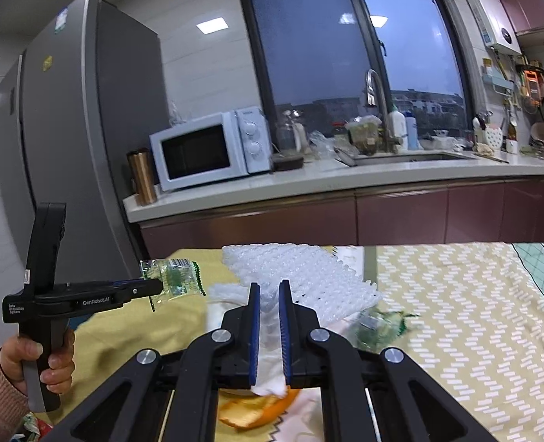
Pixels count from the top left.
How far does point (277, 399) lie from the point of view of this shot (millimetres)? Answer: ~155 millimeters
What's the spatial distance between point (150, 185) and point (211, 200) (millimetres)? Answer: ~266 millimeters
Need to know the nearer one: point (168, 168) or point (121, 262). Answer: point (121, 262)
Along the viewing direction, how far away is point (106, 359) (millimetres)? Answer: ~222 millimeters
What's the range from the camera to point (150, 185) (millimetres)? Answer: ~769 millimeters
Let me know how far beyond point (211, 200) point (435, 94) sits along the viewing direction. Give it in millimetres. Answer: ~443 millimeters
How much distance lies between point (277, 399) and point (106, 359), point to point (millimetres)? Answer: ~236 millimeters
